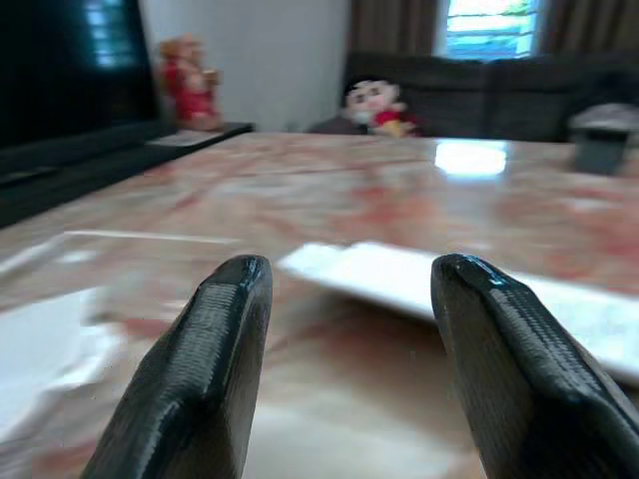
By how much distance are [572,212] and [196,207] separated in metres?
0.431

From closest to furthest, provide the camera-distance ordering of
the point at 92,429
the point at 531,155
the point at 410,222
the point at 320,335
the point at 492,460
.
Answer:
the point at 492,460 < the point at 92,429 < the point at 320,335 < the point at 410,222 < the point at 531,155

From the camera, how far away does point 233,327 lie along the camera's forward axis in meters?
0.065

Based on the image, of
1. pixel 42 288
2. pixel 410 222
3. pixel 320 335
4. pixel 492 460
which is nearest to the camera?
pixel 492 460

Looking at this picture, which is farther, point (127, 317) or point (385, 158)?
point (385, 158)

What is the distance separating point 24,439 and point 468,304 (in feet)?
0.651

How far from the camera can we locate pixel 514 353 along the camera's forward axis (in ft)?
0.202

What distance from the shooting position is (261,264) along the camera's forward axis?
0.291 feet

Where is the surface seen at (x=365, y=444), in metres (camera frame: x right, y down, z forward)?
(0.019, 0.094, 0.182)

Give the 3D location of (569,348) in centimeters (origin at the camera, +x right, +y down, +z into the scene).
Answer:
(3.7, 1.7, 6.0)

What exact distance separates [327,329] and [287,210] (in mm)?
233

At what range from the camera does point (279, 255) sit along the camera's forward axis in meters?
0.359

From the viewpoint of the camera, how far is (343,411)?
0.200m

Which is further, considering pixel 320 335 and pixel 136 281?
pixel 136 281

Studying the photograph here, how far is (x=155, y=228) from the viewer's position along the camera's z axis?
1.414 ft

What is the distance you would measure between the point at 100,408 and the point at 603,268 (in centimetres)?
36.4

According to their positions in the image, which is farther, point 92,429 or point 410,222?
point 410,222

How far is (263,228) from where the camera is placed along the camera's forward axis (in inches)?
16.59

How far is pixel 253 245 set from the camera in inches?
14.92

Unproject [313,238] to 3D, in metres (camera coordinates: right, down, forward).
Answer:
(-0.011, 0.000, 0.393)

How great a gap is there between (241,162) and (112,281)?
0.478 meters

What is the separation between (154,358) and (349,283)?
18.9 centimetres

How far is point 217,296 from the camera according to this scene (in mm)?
72
